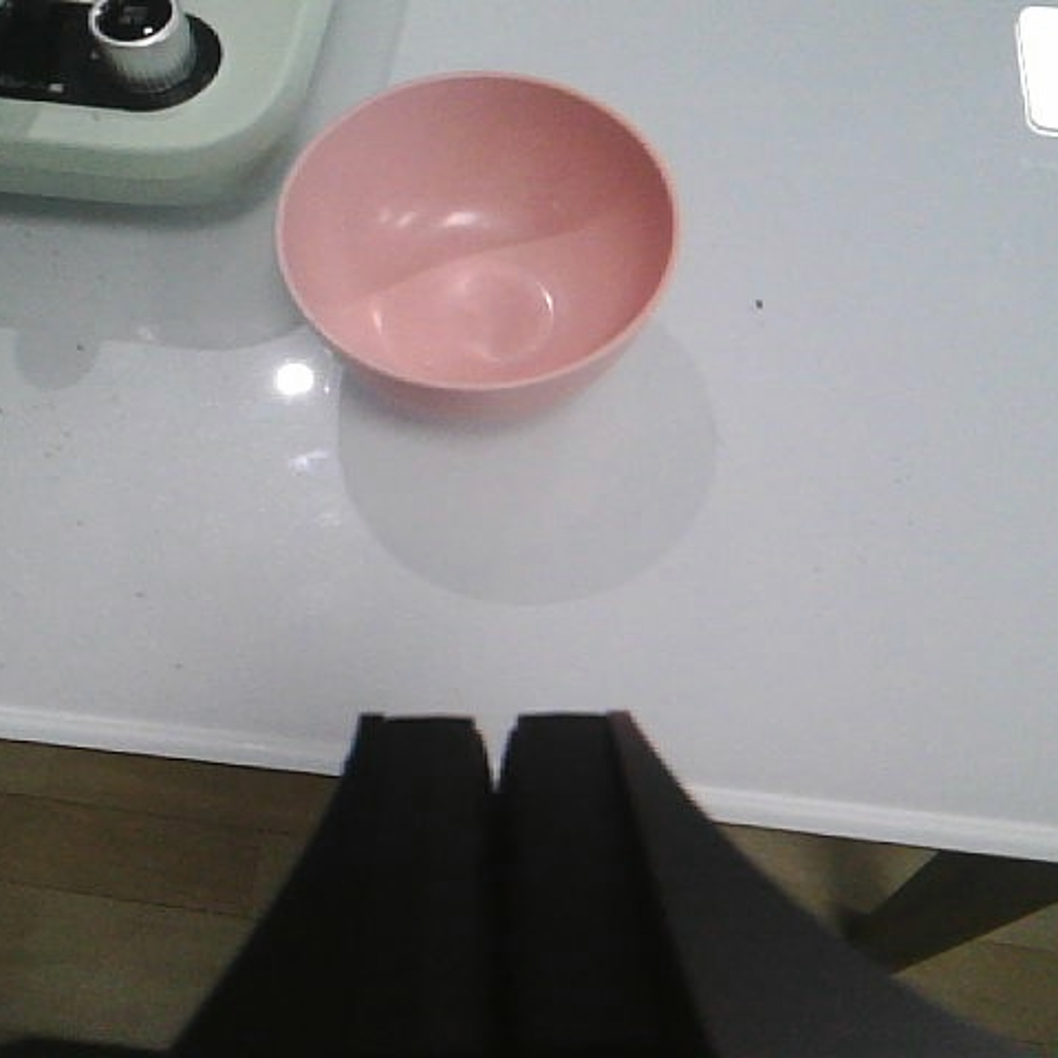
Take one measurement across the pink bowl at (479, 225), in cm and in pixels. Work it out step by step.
Actual size ≈ 13.2 cm
Opposite edges: (278, 232), (675, 232)
Apparent size = 675 - 278 = 397 px
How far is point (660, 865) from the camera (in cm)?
8.2
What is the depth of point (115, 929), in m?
1.077
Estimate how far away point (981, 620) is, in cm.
35.6
